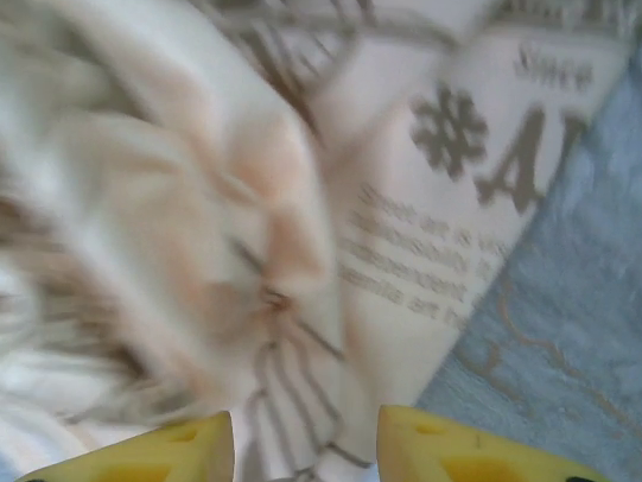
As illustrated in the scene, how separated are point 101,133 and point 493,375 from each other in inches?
4.59

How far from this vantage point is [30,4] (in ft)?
0.315

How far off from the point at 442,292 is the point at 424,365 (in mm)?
21

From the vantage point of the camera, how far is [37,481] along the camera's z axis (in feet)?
0.204

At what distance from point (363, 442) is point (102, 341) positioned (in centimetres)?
7.8

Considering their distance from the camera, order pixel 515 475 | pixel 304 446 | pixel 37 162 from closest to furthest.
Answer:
pixel 515 475 < pixel 37 162 < pixel 304 446

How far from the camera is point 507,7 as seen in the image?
13.3 centimetres

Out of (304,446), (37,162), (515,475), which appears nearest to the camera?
(515,475)

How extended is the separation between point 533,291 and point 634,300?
2.5cm

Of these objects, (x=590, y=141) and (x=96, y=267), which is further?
(x=590, y=141)

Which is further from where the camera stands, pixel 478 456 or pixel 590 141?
pixel 590 141

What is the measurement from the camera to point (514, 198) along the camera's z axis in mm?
130

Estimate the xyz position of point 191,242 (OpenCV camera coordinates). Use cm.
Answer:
(-2.9, 0.0, 10.1)

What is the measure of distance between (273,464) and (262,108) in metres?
0.089

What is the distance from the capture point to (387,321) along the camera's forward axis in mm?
133

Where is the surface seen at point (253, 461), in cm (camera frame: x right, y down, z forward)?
(-1.8, 5.8, 11.8)

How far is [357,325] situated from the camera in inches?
5.29

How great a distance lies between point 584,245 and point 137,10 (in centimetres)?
12.5

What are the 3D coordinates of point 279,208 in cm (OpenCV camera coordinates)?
(-1.0, -0.8, 11.2)

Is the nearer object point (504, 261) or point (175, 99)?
point (175, 99)

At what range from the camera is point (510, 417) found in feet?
0.421

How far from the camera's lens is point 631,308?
0.411ft

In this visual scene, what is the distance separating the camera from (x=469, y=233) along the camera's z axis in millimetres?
132
